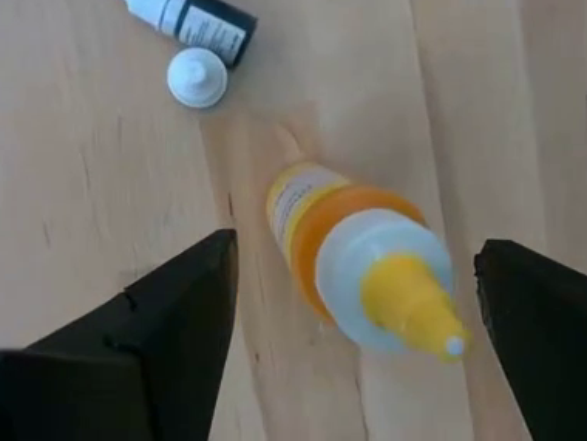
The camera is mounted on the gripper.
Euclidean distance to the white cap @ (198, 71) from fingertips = 7.2 centimetres
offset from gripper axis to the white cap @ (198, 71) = left: 4.4 centimetres; up: 3.2 centimetres
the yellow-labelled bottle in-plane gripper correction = left: 0.1 centimetres; up: 0.6 centimetres
